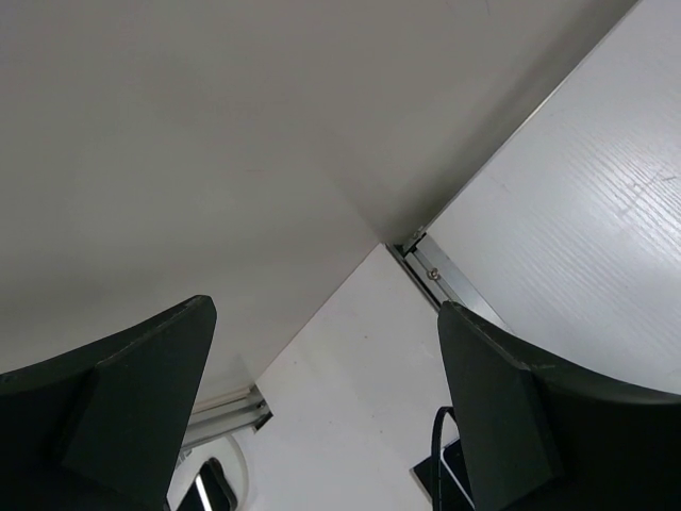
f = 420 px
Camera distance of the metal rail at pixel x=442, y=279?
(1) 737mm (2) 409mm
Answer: (2)
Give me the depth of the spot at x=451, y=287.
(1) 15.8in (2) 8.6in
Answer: (1)
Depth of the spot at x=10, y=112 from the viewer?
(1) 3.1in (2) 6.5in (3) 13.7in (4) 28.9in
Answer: (2)
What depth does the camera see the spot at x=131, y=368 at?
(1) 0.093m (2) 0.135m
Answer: (1)
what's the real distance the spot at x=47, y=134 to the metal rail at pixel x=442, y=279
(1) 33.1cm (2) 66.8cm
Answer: (1)
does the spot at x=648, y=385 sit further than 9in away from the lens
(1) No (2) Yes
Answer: (2)
